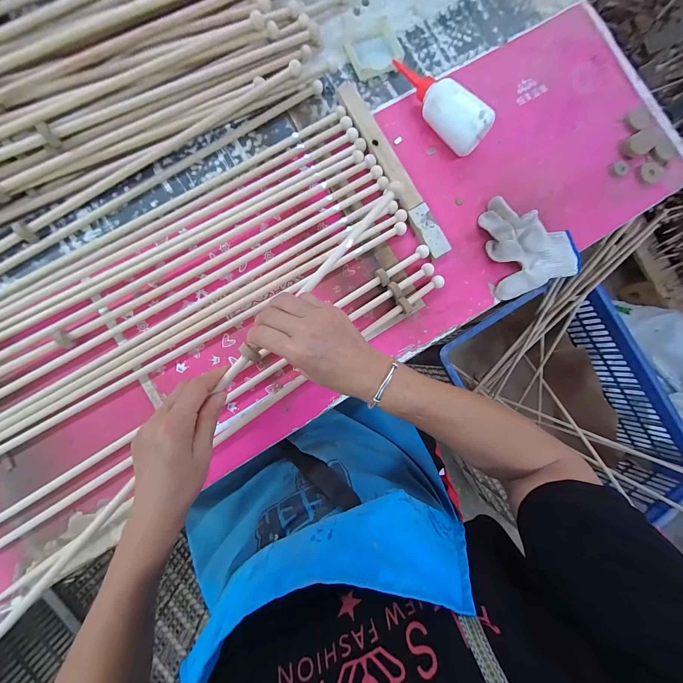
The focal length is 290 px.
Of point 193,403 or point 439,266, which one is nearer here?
point 193,403

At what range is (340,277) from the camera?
431 millimetres

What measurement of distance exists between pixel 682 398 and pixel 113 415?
1419 mm

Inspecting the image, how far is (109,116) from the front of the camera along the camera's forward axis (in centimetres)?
37.9

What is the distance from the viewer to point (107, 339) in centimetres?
39.2

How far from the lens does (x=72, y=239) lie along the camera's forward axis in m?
0.400

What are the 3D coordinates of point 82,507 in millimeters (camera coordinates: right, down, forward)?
(-340, 218, 380)

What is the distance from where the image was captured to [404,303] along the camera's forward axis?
0.413 metres

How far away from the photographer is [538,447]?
0.962ft

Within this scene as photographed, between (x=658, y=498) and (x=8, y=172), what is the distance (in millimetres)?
1392

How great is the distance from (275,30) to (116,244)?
372 millimetres

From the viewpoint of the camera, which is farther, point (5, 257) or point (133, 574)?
point (5, 257)

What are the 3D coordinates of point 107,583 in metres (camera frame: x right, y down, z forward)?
(-0.201, 0.208, 0.250)

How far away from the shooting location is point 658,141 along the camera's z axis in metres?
0.474

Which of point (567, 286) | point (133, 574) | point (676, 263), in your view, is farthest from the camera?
point (676, 263)

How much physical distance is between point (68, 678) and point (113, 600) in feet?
0.197

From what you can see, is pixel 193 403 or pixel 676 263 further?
pixel 676 263

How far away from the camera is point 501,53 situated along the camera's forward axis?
1.549 ft

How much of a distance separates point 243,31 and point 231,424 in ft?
1.750

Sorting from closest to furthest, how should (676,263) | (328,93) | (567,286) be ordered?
1. (328,93)
2. (567,286)
3. (676,263)

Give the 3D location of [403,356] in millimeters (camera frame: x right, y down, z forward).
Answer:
(91, 22, 427)

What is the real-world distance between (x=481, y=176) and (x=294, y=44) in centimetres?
33.8

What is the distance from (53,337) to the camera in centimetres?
37.3
